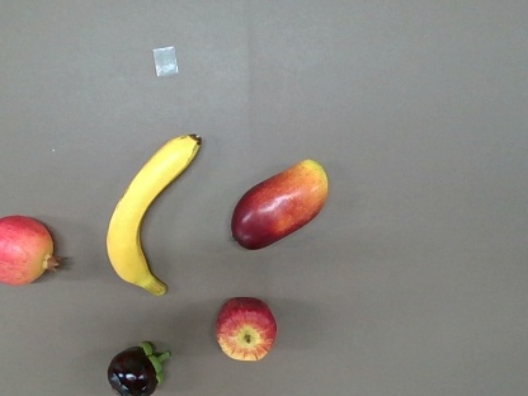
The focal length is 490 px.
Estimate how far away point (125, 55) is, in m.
0.54
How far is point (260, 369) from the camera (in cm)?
61.0
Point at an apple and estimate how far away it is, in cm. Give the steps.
Location: (245, 321)
Endpoints: (246, 297), (246, 359)
Size in pixels = 359 - 297 = 62 px
Real size: about 6.9 cm
Depth = focal length * real size / size in pixels = 490 * 6.9 / 62 = 54.5 cm
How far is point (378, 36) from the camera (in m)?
0.53
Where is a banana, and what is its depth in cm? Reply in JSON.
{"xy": [169, 161], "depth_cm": 53.1}
